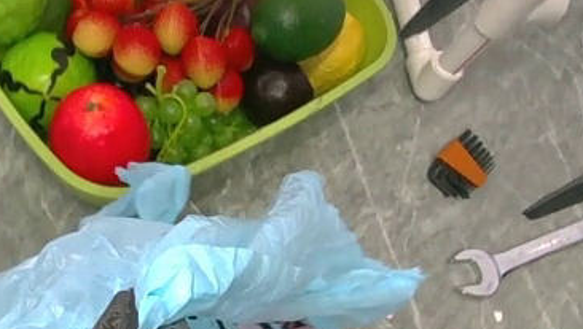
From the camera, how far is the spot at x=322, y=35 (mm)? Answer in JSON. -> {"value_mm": 604}
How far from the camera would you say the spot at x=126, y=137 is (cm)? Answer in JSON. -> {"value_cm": 49.7}
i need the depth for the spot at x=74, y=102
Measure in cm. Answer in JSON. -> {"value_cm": 49.1}
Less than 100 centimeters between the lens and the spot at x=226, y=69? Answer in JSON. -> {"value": true}
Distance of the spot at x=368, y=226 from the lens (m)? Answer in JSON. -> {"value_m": 0.648}
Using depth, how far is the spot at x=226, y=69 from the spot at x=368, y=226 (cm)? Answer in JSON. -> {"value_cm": 19.7}
